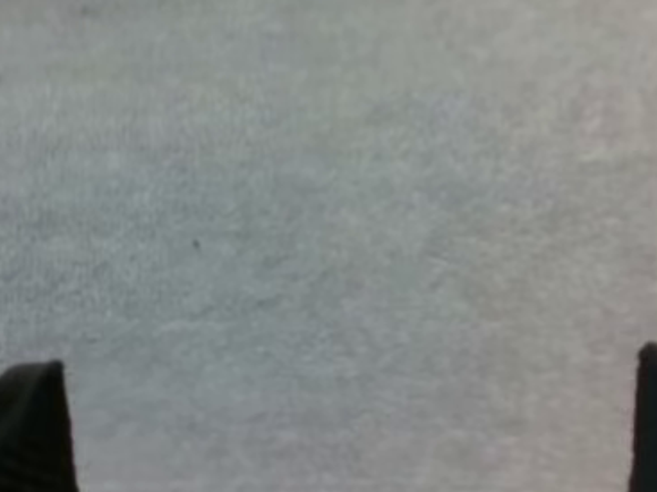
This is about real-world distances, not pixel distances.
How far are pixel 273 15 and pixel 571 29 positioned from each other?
0.454ft

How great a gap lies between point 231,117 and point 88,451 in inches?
6.37

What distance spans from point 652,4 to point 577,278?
0.151m

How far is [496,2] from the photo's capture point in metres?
0.510

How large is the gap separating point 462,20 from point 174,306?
0.631ft

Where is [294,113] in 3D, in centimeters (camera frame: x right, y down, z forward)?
(-1.5, -5.9, 48.2)

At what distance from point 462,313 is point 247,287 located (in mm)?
86

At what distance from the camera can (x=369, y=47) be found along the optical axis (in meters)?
0.500

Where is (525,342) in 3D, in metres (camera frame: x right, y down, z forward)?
(0.075, 0.037, 0.420)

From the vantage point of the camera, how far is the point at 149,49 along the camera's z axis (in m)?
0.506

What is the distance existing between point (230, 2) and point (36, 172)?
126mm

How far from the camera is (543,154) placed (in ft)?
1.522

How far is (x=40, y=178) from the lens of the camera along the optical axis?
18.52 inches

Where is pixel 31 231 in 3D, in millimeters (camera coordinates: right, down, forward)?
(-125, -6, 456)

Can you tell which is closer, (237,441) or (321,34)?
(237,441)

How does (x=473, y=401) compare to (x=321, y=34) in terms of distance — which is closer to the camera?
(x=473, y=401)

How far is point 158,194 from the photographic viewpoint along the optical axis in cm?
46.3

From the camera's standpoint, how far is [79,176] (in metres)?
0.470

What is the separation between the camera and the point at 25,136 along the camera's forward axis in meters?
0.483

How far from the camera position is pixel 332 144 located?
0.473 meters
